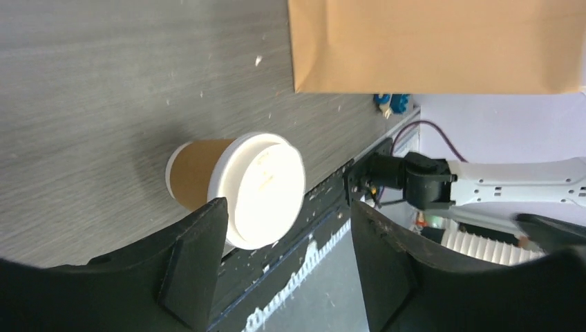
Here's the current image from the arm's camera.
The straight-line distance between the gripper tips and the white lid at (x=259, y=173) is 6.2 cm.
